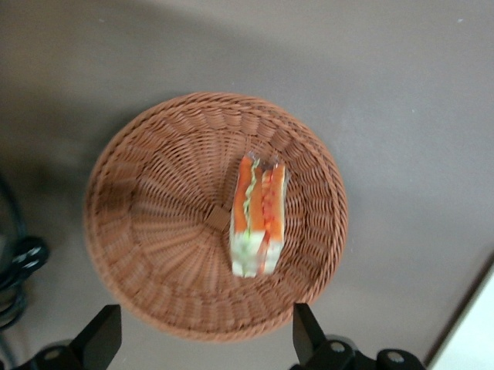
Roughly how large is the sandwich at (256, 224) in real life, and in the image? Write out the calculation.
Real span ~ 12.8 cm
Endpoints: (253, 277), (261, 161)
Span in pixels = sqrt((261 - 253)**2 + (277 - 161)**2) = 116 px
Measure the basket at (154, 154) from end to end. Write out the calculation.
Real span ~ 28.8 cm
Endpoints: (84, 216), (346, 216)
Span in pixels = 346 - 84 = 262 px
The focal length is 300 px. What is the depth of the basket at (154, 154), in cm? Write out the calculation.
Distance from the camera = focal length * real span / span in pixels = 300 * 28.8 / 262 = 33.0 cm
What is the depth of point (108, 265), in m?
0.338
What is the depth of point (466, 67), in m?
0.361
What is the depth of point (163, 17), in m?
0.330
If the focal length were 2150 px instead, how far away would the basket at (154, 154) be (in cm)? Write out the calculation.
Distance from the camera = focal length * real span / span in pixels = 2150 * 28.8 / 262 = 236.3 cm
